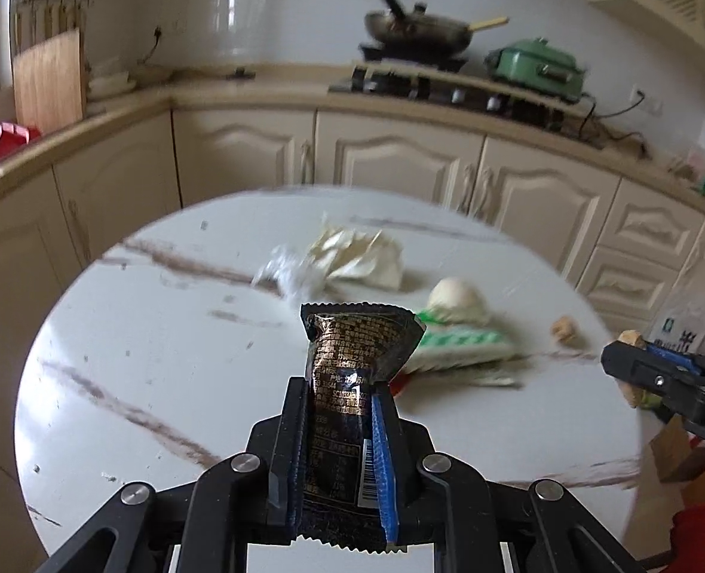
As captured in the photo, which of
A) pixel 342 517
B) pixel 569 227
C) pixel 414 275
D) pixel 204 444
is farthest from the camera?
pixel 569 227

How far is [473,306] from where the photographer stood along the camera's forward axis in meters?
0.316

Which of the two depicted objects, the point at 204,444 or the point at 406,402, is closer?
the point at 204,444

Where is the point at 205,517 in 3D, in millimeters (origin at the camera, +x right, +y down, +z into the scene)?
(-28, 45, 58)

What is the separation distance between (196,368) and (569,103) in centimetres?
105.6

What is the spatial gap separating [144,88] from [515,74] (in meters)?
1.145

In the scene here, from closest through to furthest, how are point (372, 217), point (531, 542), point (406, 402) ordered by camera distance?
point (531, 542)
point (406, 402)
point (372, 217)

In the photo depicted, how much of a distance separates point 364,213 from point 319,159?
463 mm

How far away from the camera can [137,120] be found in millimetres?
685

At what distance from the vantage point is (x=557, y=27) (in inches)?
37.95

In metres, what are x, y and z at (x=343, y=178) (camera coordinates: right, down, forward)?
(-0.022, -0.274, 0.917)

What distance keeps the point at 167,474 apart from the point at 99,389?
0.100m

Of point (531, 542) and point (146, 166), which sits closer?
point (531, 542)

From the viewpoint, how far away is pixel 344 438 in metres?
0.103

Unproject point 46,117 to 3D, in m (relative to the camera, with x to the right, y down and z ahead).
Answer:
(-0.744, -0.430, 0.607)

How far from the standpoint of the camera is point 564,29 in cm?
96.2

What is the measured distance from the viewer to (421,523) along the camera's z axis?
65 millimetres

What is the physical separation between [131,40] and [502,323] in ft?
5.455

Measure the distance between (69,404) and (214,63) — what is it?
141.6 centimetres

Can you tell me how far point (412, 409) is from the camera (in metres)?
0.254

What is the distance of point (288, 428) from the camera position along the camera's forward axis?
89 millimetres

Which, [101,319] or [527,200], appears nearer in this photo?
[101,319]

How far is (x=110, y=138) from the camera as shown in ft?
1.992
